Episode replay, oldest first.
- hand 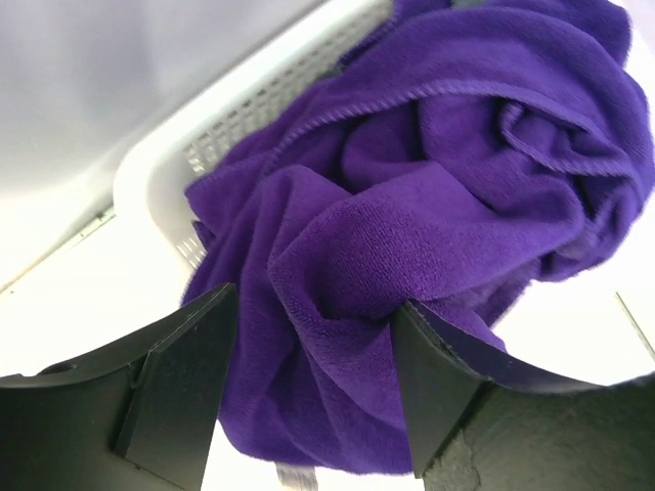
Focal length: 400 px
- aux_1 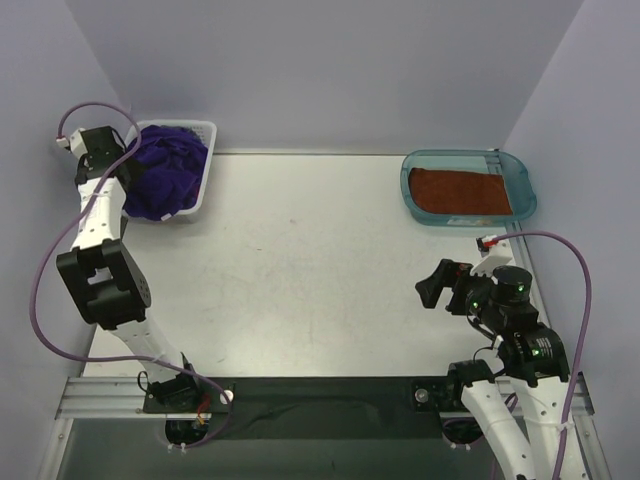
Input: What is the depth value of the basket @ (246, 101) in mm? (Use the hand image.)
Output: 223mm
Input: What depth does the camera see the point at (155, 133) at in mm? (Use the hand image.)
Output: 204mm
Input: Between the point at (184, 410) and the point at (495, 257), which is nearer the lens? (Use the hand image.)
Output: The point at (184, 410)
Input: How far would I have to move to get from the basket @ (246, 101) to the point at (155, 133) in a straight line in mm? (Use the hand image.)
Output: 52mm
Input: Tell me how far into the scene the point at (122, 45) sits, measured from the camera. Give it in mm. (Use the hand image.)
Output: 174mm
